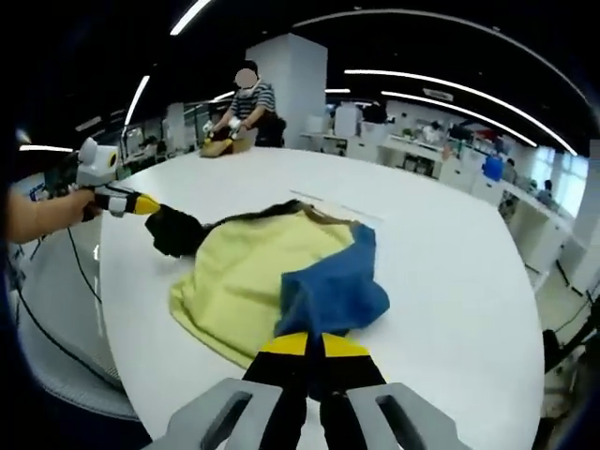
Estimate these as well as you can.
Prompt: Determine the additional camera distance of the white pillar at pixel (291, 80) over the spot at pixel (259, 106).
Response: 33.1 inches

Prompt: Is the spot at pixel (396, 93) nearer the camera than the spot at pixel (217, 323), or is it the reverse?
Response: the spot at pixel (217, 323)

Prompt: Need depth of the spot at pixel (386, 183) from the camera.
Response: 27.1 inches

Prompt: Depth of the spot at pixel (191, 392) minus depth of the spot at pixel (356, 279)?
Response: -4.5 inches

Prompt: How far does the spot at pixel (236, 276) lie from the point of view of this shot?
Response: 11.2 inches

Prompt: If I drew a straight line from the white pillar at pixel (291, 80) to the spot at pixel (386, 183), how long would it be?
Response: 100.6 inches

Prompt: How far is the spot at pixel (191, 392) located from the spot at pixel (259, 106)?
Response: 66.5 inches

